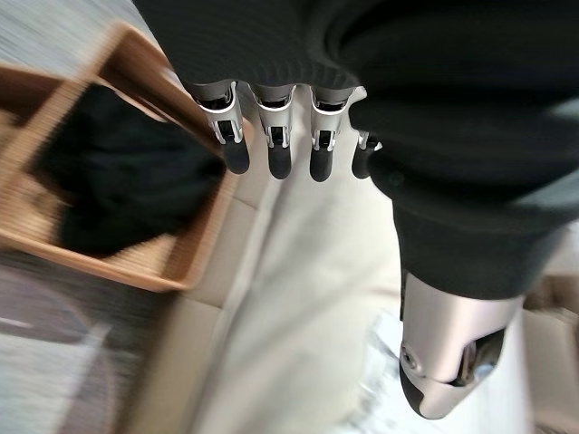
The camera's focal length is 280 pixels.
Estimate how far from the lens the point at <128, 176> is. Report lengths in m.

~0.457m

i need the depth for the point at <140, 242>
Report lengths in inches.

~19.5in

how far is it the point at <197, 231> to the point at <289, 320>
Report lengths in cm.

~23.4cm

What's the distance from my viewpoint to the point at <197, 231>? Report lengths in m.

~0.526m

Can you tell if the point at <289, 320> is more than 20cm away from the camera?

yes

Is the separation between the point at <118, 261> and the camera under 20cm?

no

